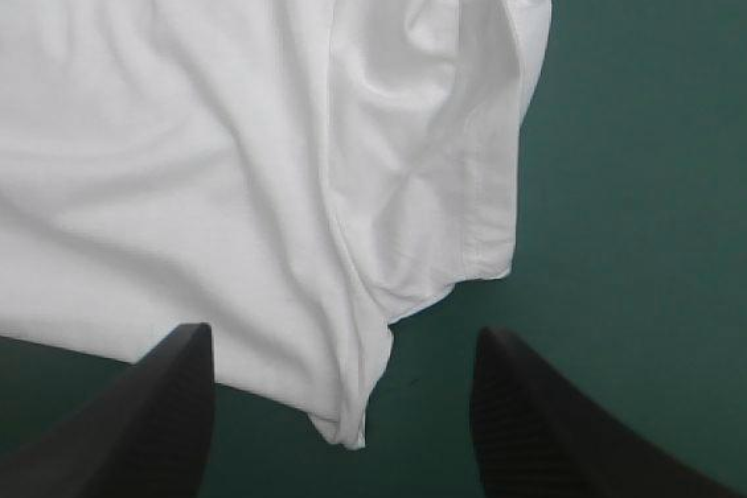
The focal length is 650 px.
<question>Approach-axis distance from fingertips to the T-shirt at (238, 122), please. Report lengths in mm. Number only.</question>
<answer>201</answer>
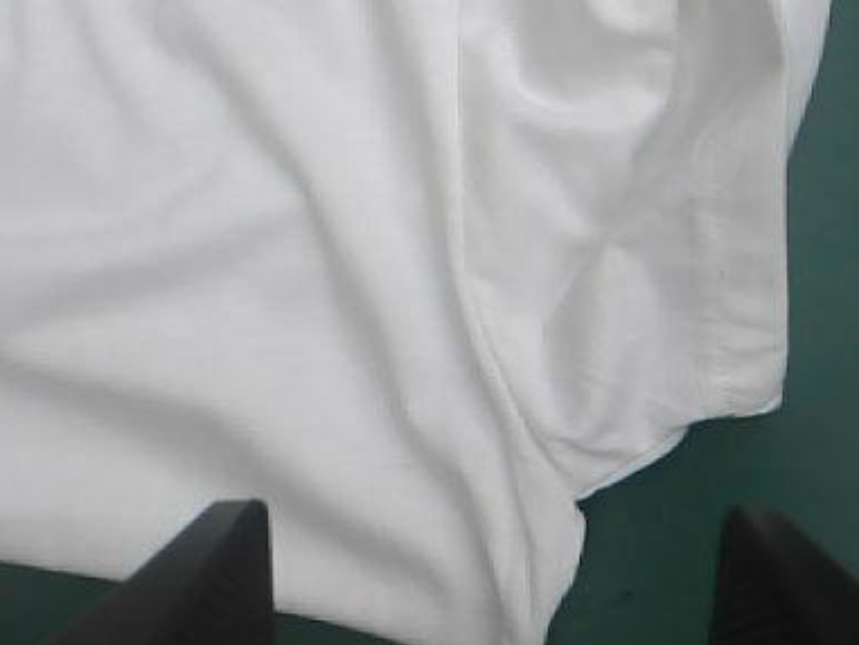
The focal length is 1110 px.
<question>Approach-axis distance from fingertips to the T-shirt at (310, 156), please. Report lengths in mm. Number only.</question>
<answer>201</answer>
